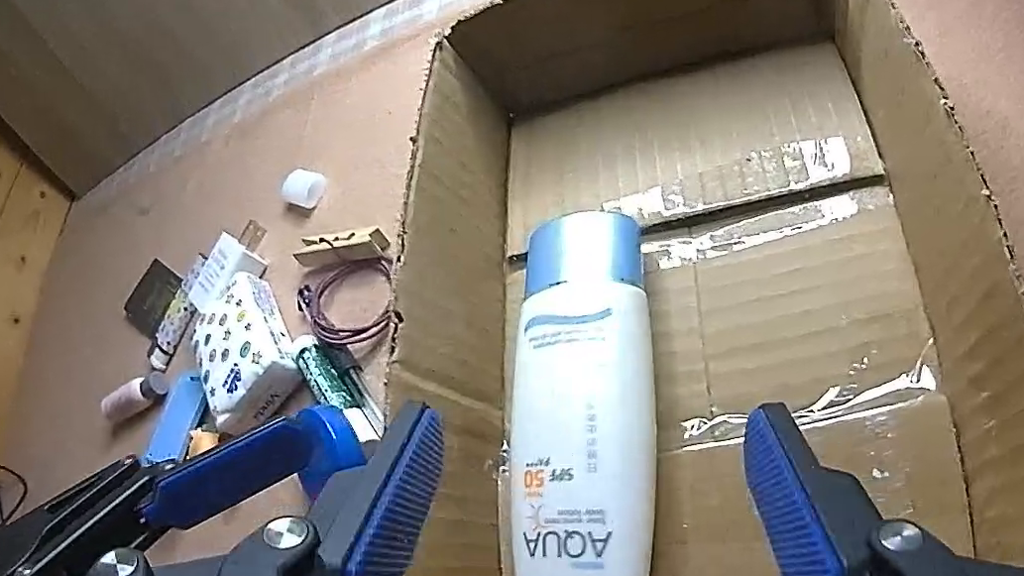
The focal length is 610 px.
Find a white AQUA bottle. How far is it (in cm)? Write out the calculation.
Position in the image: (585, 353)
Edges: (511, 431), (654, 431)
Size in the image = 654 − 511 = 143 px
True size ≈ 4.4 cm
Distance from the camera = focal length × true size ÷ size in the image = 610 × 4.4 ÷ 143 = 18.8 cm
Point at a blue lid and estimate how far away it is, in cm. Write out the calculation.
Position in the image: (579, 245)
Edges: (526, 257), (639, 246)
Size in the image = √((639 − 526)² + (257 − 246)²) = 114 px
True size ≈ 4.1 cm
Distance from the camera = focal length × true size ÷ size in the image = 610 × 4.1 ÷ 114 = 21.9 cm
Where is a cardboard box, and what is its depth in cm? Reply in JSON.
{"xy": [734, 88], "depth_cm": 24.4}
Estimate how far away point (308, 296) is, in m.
0.29
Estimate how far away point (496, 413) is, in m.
0.22
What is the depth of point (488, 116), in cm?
26.4
